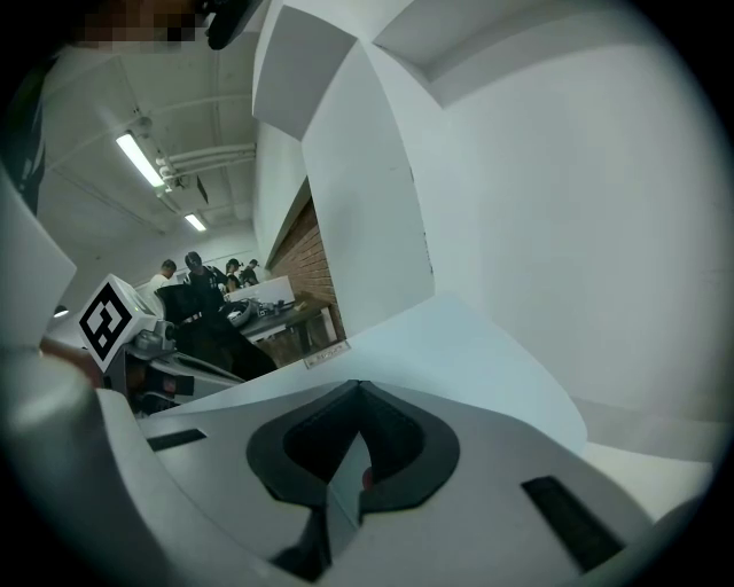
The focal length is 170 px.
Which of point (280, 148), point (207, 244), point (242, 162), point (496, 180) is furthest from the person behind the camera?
point (207, 244)

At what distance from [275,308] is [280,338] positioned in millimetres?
1745

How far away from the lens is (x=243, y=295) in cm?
158.5

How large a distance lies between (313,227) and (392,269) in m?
0.971

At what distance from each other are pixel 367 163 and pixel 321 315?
1092 mm

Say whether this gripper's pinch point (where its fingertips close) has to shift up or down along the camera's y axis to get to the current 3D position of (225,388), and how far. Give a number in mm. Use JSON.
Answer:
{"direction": "down", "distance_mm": 37}

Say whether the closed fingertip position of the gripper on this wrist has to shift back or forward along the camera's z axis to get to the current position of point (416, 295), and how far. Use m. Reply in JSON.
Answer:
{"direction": "forward", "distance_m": 0.177}

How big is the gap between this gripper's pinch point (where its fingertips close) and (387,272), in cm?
25.0

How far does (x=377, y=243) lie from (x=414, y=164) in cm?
15.5

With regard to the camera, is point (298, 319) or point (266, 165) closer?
point (298, 319)

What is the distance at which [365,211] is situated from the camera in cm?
32.9

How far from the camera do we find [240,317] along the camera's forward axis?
3.536ft

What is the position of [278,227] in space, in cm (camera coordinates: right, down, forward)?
(-79.0, -61.2, 139.9)

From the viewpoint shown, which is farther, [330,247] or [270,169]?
[270,169]

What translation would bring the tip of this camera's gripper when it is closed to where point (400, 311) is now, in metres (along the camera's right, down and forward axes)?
(0.074, -0.023, 0.225)

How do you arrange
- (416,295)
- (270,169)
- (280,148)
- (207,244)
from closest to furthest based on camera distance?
(416,295) < (280,148) < (270,169) < (207,244)

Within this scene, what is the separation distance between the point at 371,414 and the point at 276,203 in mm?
1568

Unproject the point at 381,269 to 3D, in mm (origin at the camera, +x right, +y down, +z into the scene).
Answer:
(30, -52, 345)

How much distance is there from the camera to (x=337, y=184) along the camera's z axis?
1.242 ft

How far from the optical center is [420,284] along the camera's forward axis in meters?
0.271

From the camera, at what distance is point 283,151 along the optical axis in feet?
2.660

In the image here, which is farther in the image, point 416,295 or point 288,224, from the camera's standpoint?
point 288,224

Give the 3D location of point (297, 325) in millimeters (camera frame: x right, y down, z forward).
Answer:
(-440, 188, 1060)

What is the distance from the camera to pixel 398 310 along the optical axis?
0.335m

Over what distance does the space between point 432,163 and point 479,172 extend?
75 millimetres

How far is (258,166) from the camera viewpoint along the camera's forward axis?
1.638m

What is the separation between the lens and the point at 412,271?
0.277 meters
